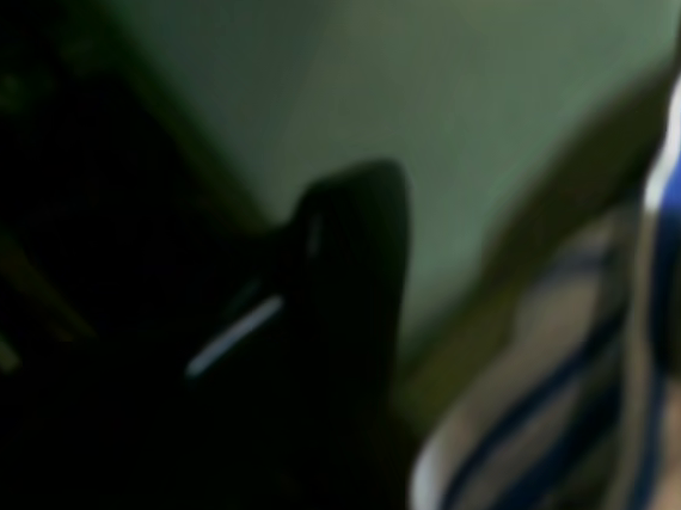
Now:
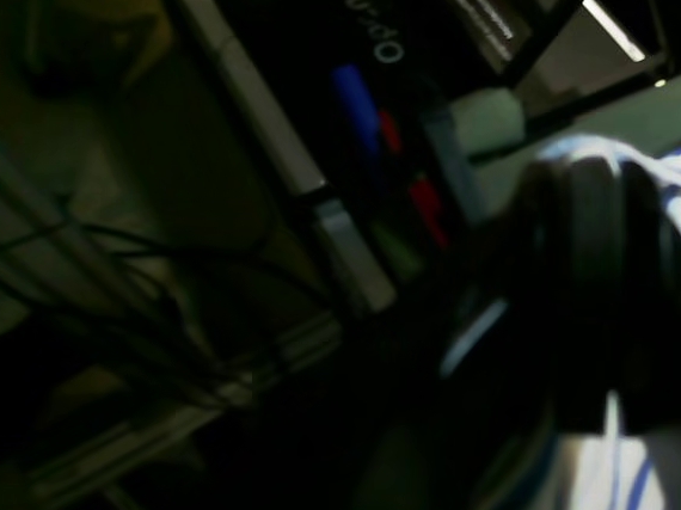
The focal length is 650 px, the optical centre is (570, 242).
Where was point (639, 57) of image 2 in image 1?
out of view
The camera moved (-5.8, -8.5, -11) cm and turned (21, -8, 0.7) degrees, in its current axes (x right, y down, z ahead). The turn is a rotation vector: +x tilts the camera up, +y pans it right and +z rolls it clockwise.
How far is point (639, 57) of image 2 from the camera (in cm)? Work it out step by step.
Same point in image 1: out of view, so can't triangulate
Depth ≈ 99.5 cm
